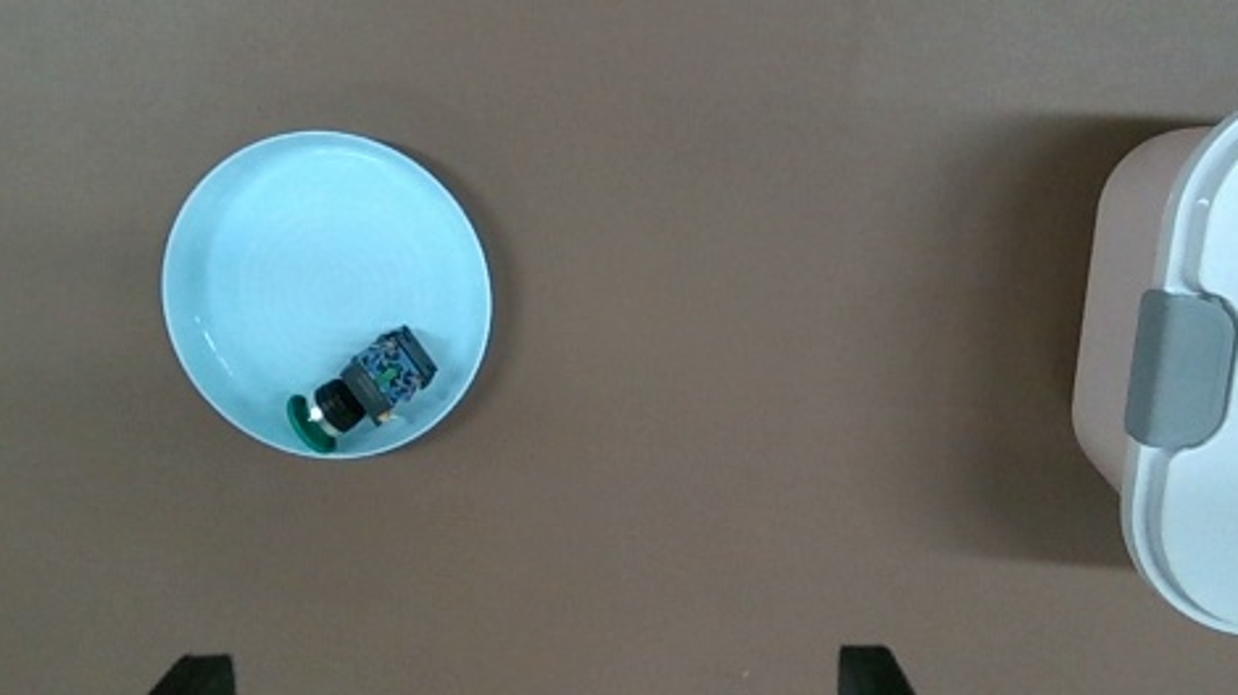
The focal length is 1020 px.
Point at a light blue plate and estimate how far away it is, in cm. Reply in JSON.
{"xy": [317, 246], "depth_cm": 57.3}
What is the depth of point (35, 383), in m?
0.601
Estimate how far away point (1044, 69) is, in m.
0.539
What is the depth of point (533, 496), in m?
0.596
